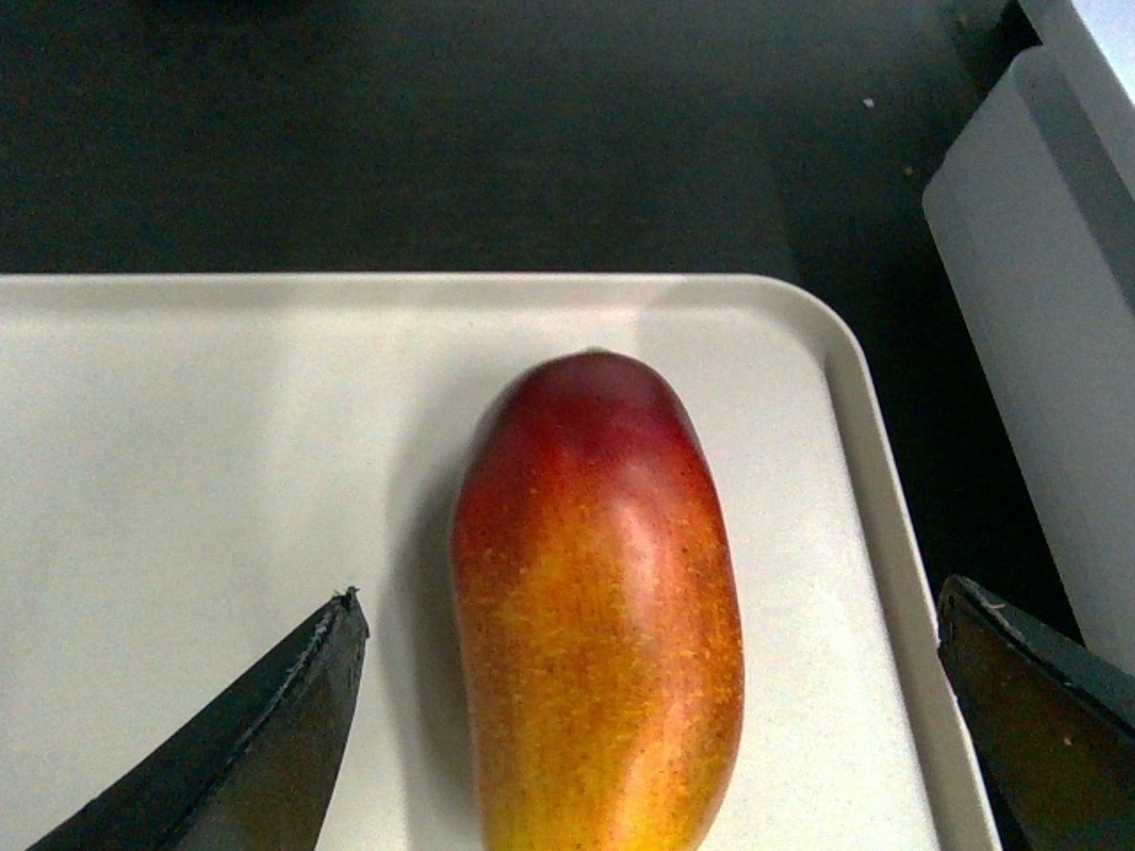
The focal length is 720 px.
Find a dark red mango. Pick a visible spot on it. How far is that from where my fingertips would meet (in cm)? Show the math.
Where the fingertips would meet: pixel (649, 603), depth ≈ 10.0 cm
Dark red mango: pixel (598, 605), depth ≈ 12.8 cm
Forward = object depth − fingertip depth = 12.8 − 10.0 = 2.8 cm
Right of the fingertips ≈ -0.7 cm
Down from the fingertips ≈ 0.7 cm
Straight-line distance = √(forward² + right² + down²) = √(2.8² + (-0.7)² + 0.7²) = 3.0 cm
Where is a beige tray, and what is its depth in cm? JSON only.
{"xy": [180, 460], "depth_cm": 19.6}
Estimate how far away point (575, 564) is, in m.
0.13
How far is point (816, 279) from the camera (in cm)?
24.2
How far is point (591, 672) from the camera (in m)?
0.12
